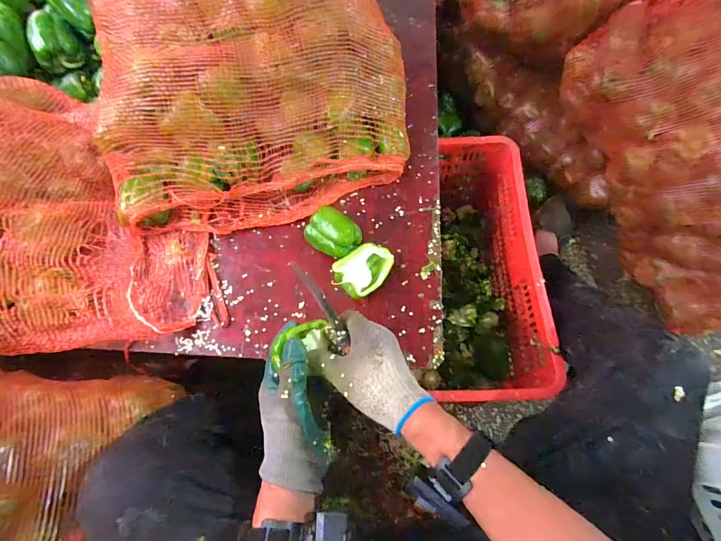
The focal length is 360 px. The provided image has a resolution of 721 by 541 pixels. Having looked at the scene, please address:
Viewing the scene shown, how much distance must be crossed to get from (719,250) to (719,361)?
325 mm

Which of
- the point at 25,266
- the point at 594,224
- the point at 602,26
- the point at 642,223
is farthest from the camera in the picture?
the point at 594,224

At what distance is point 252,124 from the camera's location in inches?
22.71

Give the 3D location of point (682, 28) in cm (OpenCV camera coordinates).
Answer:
(58.4, -43.8, 65.9)

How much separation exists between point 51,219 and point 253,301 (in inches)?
12.73

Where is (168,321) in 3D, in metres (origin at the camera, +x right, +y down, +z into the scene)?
(-0.293, 0.077, 0.554)

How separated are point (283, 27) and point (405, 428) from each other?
57.2cm

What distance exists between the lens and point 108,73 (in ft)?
1.80

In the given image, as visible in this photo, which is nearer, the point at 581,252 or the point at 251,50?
the point at 251,50

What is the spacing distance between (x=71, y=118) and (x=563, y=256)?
3.653 feet

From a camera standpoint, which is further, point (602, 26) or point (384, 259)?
point (602, 26)

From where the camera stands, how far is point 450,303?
817 millimetres

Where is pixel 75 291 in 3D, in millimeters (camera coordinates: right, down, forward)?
(-410, 30, 524)

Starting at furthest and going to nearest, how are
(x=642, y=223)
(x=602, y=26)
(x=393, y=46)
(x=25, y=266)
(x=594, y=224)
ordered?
(x=594, y=224) > (x=642, y=223) > (x=602, y=26) > (x=393, y=46) > (x=25, y=266)

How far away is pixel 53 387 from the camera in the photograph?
0.53 meters

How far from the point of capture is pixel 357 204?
0.63 m

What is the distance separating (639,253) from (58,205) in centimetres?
114.8

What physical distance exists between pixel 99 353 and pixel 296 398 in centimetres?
43.2

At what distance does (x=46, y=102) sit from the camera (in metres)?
0.62

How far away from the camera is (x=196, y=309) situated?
561 mm

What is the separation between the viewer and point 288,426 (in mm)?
383

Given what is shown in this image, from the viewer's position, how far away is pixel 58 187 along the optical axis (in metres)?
0.59

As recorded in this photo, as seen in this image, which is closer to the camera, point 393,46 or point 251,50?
point 251,50
